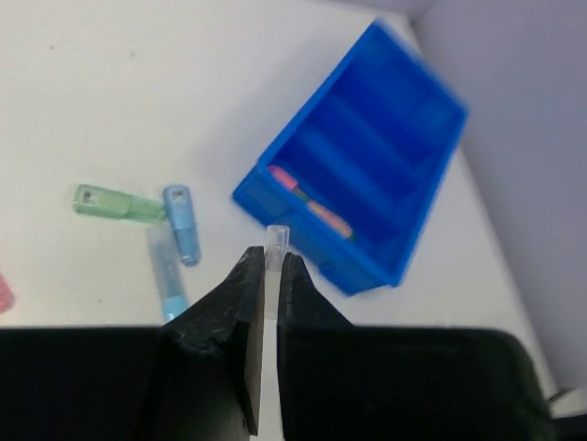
bright blue four-compartment plastic tray visible? Reply YES or NO. -> YES
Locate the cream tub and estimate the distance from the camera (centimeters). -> Not found
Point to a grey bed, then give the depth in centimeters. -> Can't see any grey bed
